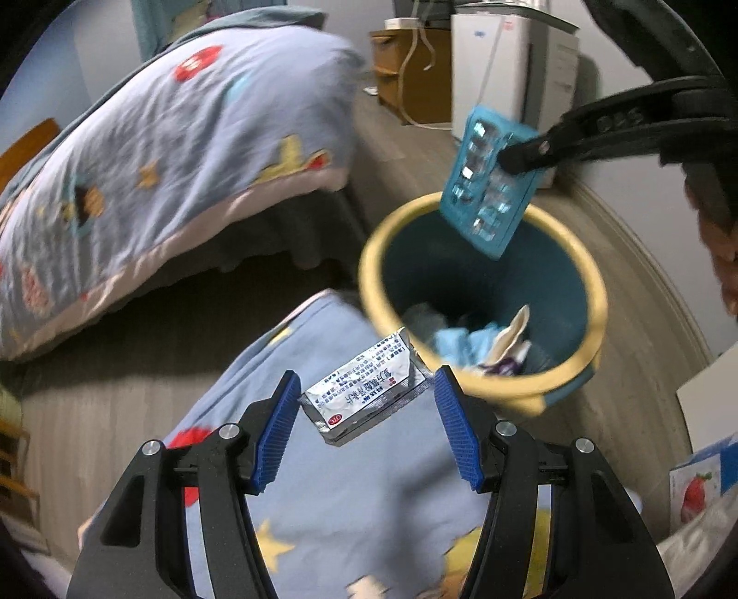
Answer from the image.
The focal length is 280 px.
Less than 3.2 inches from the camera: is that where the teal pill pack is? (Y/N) N
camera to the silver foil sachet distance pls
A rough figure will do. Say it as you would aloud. Five inches
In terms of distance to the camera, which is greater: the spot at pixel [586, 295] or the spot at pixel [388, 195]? The spot at pixel [388, 195]
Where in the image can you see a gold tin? Not in frame
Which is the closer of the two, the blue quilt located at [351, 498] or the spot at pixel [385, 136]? The blue quilt located at [351, 498]
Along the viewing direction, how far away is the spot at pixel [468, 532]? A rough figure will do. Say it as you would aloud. Six inches
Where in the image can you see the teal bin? [480, 300]
